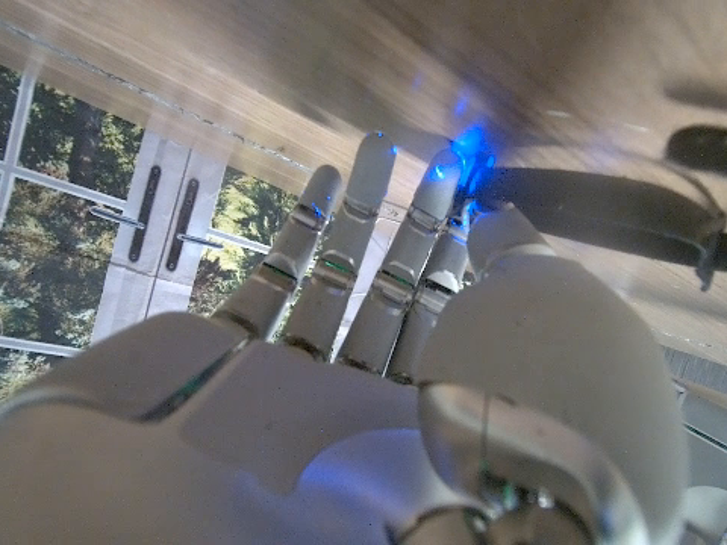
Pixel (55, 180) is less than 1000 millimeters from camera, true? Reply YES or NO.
YES
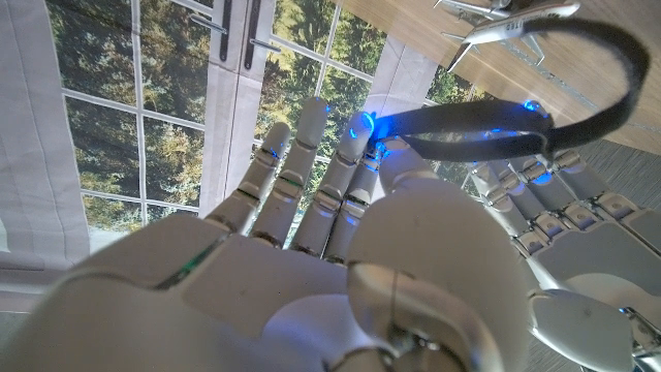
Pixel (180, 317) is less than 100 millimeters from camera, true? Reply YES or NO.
YES
